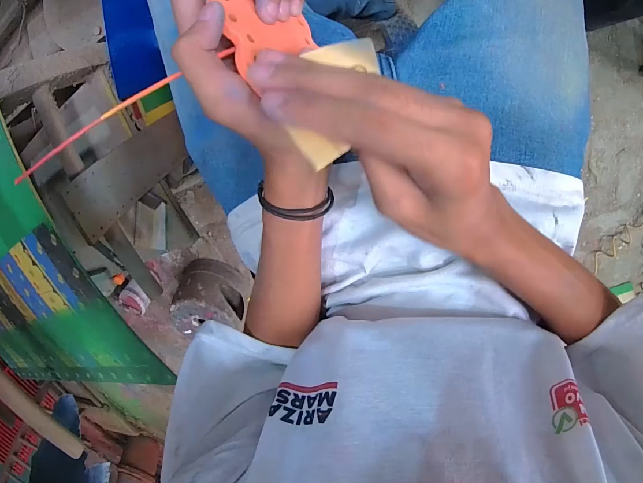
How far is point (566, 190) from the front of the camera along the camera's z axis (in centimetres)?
26.3

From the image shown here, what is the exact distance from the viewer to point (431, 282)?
0.27 metres

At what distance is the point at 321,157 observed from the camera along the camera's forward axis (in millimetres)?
134

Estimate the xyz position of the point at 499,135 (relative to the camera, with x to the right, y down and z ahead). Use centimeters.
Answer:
(14.1, -8.6, 25.3)

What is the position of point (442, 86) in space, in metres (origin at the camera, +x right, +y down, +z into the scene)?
(0.091, -0.120, 0.246)

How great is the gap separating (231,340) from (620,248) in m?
1.27

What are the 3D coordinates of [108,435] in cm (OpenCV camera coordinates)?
(-204.2, 176.0, 248.7)

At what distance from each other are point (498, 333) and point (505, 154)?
145 millimetres

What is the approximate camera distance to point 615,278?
97.9 centimetres

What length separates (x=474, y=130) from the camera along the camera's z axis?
13.3 cm

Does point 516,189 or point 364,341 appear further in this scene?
point 516,189

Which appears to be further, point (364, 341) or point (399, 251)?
point (399, 251)

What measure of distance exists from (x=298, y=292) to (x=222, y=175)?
11.6 cm

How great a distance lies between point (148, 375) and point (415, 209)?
0.39m

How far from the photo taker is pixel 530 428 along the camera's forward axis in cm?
16.7

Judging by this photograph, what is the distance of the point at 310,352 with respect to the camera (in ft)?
0.83

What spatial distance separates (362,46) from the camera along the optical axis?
0.14 meters

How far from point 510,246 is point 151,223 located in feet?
1.80

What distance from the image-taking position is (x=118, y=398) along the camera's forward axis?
190.5cm

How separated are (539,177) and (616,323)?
0.14 meters
